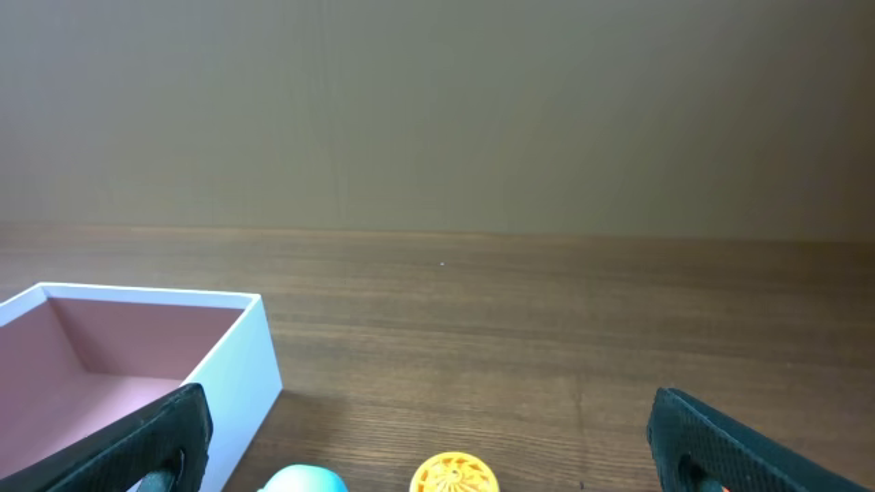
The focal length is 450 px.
<question>I'd like the distance from the camera to the yellow disc at x=454, y=472. Round it.</question>
<answer>0.26 meters.</answer>
<question>Tell me whether the yellow disc at x=454, y=472 is above or below the gripper axis in the wrist view, and how far. Round it.</question>
<answer>Down: 0.16 meters.</answer>
